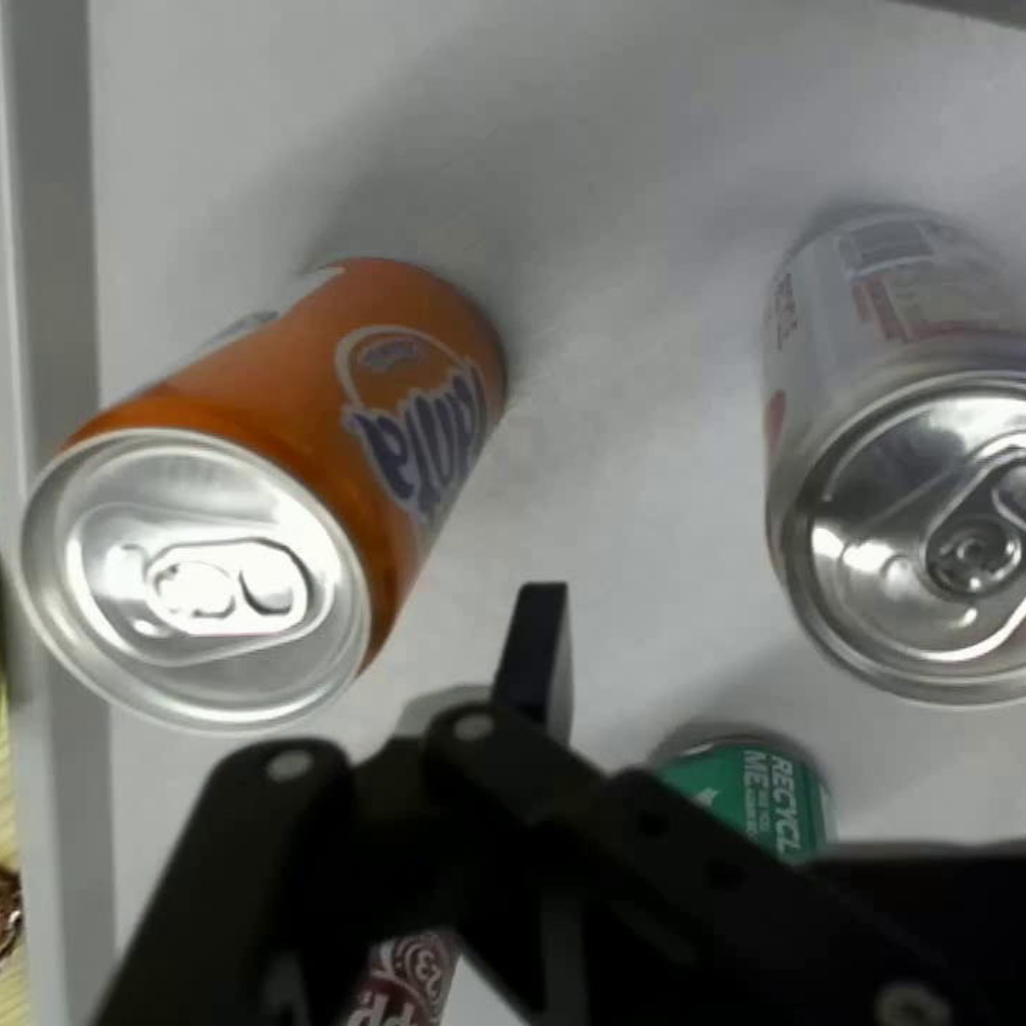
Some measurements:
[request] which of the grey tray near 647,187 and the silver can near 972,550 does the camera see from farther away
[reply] grey tray
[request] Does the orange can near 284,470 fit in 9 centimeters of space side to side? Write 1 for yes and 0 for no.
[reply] 1
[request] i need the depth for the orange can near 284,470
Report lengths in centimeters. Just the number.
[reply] 15.0
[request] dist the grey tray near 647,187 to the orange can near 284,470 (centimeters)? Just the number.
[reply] 11.5
